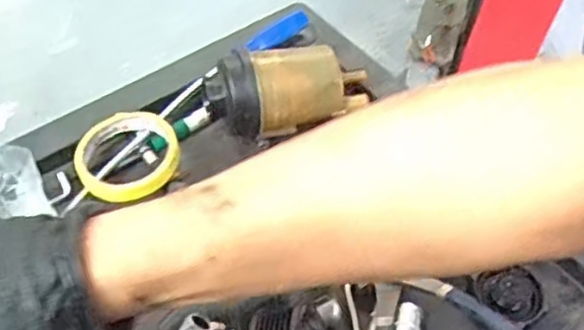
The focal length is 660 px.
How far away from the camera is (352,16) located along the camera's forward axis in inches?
82.74

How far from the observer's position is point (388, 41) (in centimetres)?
215.9

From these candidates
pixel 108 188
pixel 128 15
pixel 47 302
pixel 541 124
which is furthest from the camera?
pixel 128 15

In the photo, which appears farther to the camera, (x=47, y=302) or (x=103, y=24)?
(x=103, y=24)

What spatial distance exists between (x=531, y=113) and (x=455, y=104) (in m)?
0.03

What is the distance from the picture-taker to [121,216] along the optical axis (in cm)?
25.4

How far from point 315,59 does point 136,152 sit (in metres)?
0.18

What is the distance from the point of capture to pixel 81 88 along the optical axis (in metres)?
2.01

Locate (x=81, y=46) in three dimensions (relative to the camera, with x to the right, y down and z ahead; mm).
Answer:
(-638, -359, 1991)

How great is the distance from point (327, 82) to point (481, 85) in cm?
32.6

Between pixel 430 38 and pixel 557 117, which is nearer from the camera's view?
pixel 557 117

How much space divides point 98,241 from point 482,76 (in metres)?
0.17

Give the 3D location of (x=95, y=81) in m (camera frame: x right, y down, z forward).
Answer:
(-0.605, -0.256, 2.020)

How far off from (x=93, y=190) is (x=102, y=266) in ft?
1.08

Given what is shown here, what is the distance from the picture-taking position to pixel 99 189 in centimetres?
56.2

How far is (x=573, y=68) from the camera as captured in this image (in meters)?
0.27

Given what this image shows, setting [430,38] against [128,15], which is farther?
[128,15]

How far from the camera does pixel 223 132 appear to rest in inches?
25.17

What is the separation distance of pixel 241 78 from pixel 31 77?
158.1cm

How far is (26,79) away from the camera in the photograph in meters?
1.96

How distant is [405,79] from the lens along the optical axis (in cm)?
178.3

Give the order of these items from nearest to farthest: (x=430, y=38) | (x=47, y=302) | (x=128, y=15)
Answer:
1. (x=47, y=302)
2. (x=430, y=38)
3. (x=128, y=15)

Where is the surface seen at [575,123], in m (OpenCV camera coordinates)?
(0.112, -0.016, 0.261)
